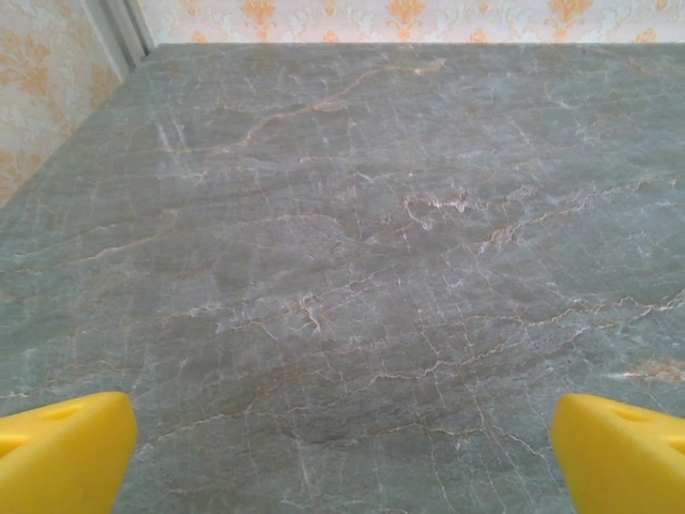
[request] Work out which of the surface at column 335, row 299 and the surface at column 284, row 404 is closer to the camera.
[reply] The surface at column 284, row 404.
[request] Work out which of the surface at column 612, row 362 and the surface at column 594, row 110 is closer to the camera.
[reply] The surface at column 612, row 362.
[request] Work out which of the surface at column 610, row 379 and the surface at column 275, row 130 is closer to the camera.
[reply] The surface at column 610, row 379.
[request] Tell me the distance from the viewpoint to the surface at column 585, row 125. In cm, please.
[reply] Around 28.8 cm.
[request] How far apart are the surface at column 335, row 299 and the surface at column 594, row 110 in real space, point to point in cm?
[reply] Around 24.0 cm.
